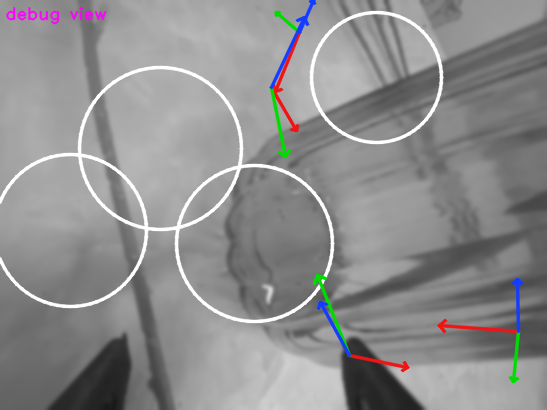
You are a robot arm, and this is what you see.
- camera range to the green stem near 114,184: 127 mm
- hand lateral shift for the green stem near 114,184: left: 52 mm
